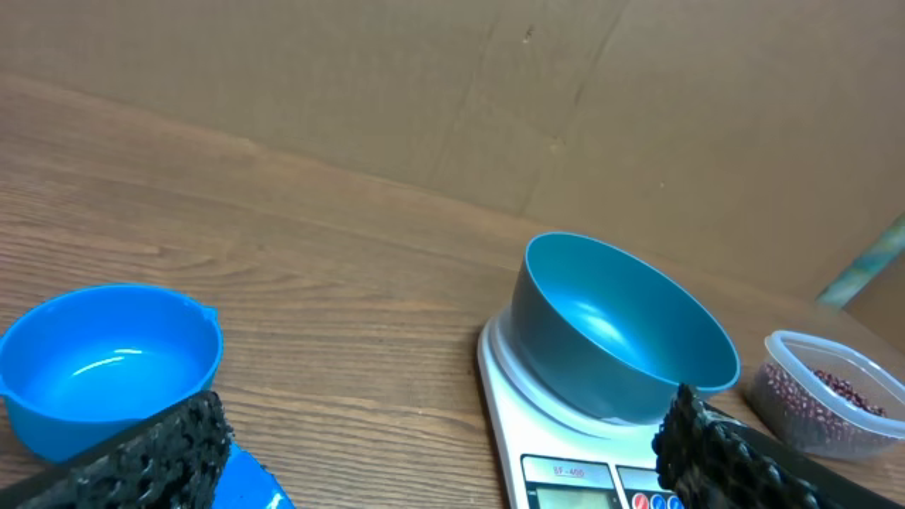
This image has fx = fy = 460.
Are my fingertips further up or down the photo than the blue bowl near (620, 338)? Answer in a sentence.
The fingertips are further down in the photo.

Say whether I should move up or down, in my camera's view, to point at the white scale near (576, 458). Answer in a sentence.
In the wrist camera frame, the gripper points at the white scale by going down.

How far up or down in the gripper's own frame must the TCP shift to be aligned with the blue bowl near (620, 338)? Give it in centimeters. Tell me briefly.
It's 16.9 centimetres down.

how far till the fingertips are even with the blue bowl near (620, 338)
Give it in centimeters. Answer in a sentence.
Counting only the direction the gripper points, the blue bowl near (620, 338) is ahead of the jaw tips by 25.8 centimetres.

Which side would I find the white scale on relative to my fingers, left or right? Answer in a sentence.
For alignment with the white scale, the direction of travel is right.

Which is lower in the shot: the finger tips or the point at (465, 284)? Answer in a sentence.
In the shot, the finger tips appear lower than the point at (465, 284).

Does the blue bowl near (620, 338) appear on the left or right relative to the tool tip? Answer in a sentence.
Relative to the gripper, the blue bowl near (620, 338) is on the right.

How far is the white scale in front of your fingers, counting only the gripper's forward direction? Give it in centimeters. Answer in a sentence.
Along the tool axis, the white scale sits beyond the tool tip by 13.9 centimetres.

